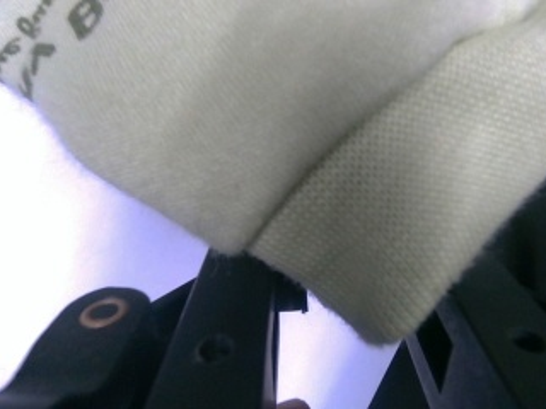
distance camera the surface at column 69, row 261
Report lengths in inches. Spell it out. Answer: Seven inches
I'd like the distance from the camera to the surface at column 203, row 103. Report lengths in inches. Spell it out. Answer: Three inches
Quick one: depth of the surface at column 183, row 184? Report lengths in inches. Spell it out. Answer: Three inches
The surface at column 183, row 184 is how far from the cloth located at column 302, row 128? Report lengths in inches. Spell it out. Answer: One inch
Would you say the cloth located at column 302, row 128 lies more than 3 inches from where the camera is? (yes/no) Answer: No
Between the surface at column 301, row 253 and the surface at column 536, row 132, how far is it? Report lengths in inches. Spell it out. Answer: Two inches
